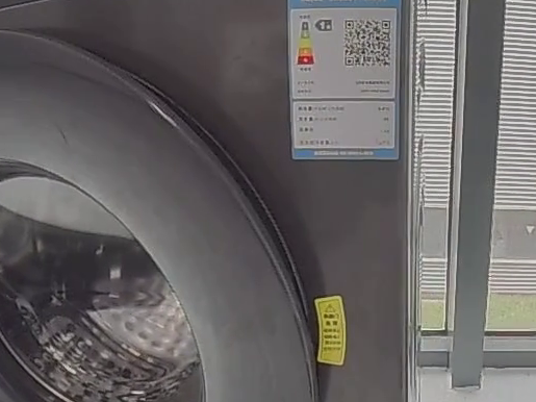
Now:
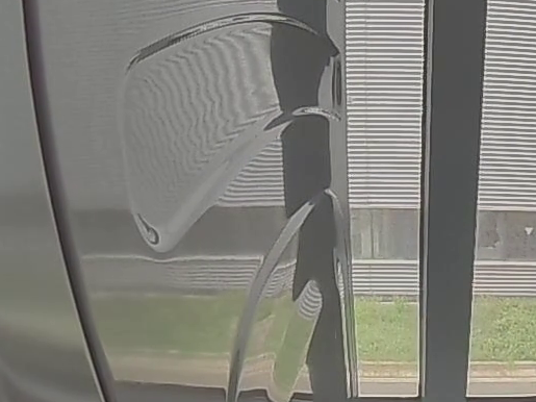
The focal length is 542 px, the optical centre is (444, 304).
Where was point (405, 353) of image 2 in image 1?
[435, 291]
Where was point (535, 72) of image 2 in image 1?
out of view
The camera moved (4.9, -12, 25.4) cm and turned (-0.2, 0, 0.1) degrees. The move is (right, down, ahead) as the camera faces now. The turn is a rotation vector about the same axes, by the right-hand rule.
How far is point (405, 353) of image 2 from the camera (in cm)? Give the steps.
Match in image 1: (435, 291)
Lens distortion: small
Corrected for the turn = (435, 291) rotated by (0.2, 0, -0.1) degrees = (435, 289)
Shift in y = 289 - 353 = -64 px
Pixels from centre = 289 - 304 = -15 px
Depth = (focal length * move down - pixels from centre * move ahead) / shift = (542 * (-12) - (-15) * 25.4) / (-64) = (-6504 - (-381)) / (-64) = -6123 / (-64) = 95.7 cm
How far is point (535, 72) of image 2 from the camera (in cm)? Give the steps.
Match in image 1: out of view, so can't triangulate
Depth: about 78.3 cm
